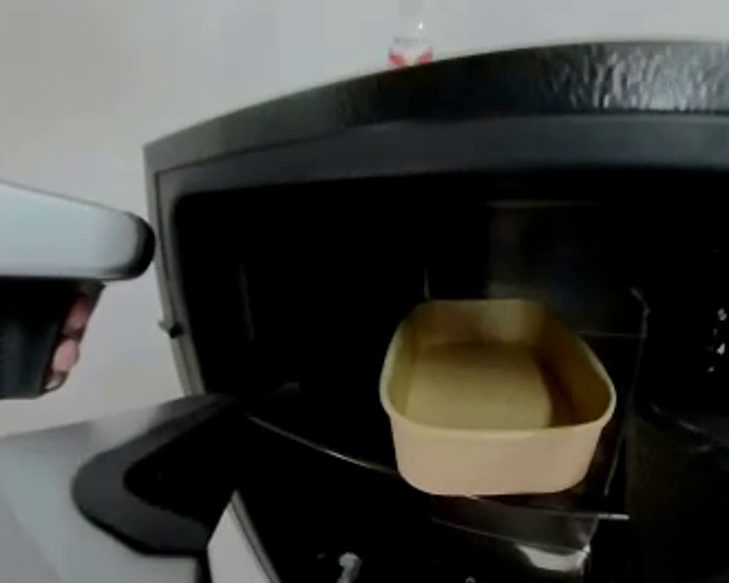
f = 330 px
Q1. Of point (217, 20) and point (542, 5), which is a longer way from the camera?
Options: point (217, 20) | point (542, 5)
A1. point (217, 20)

Q2. In this picture, how far from the camera is point (263, 38)?
Options: 512mm | 996mm
A2. 512mm

Q3. How far off is point (317, 69) from whoever took this picture?
Options: 498mm | 350mm
A3. 498mm

Q4. I want to know how far point (124, 312) is from the camera.
Options: 1102mm | 1670mm | 480mm | 727mm
A4. 480mm

Q5. Is point (566, 343) or point (506, 325) the nearer one?
Options: point (566, 343) | point (506, 325)
A5. point (566, 343)

Q6. Measure how far point (566, 343) and point (263, 38) are from each other.
Options: 1903mm | 1130mm | 671mm
A6. 671mm

